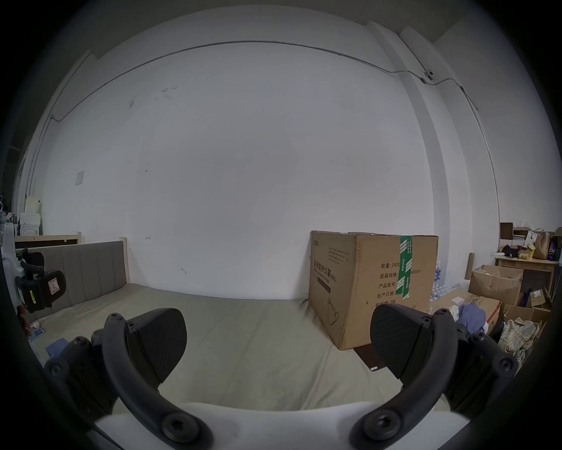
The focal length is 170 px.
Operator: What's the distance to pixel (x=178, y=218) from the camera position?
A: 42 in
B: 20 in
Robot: A
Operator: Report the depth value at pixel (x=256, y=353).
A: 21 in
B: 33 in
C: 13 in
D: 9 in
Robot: A
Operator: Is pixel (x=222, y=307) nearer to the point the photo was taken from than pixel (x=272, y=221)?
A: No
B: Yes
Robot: B
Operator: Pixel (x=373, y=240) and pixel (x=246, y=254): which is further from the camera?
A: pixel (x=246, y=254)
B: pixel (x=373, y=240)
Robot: A
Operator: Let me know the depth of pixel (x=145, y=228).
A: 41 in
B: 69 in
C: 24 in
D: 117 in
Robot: A
